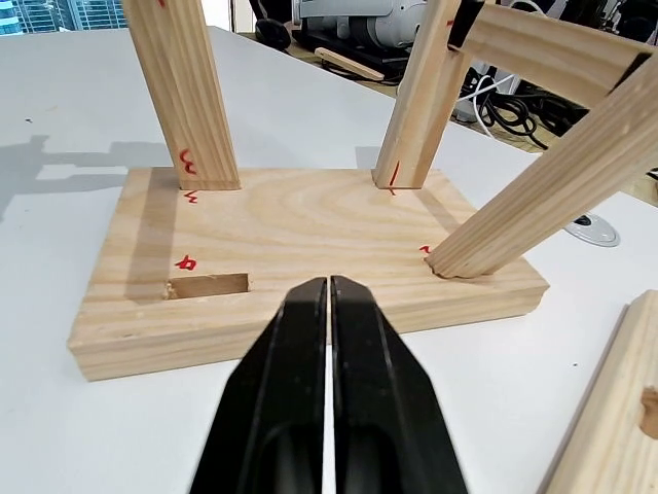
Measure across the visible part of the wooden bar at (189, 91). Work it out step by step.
True size: about 3.7 cm
Endpoints: (154, 100), (218, 85)
Size in pixels = sqrt((218 - 154)^2 + (100 - 85)^2) = 66 px
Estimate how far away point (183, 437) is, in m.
0.122
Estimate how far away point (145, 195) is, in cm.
18.8
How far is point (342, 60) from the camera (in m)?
0.562
